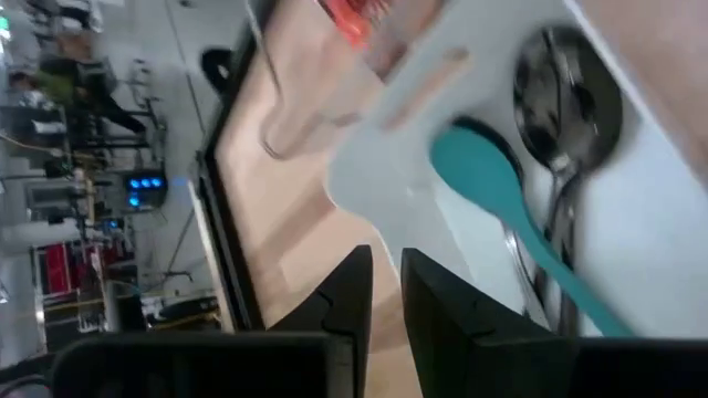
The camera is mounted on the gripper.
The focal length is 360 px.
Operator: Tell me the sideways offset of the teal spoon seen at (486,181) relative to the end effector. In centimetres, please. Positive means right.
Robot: 5.9
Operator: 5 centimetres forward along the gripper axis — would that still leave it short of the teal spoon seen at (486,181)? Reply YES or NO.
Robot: YES.
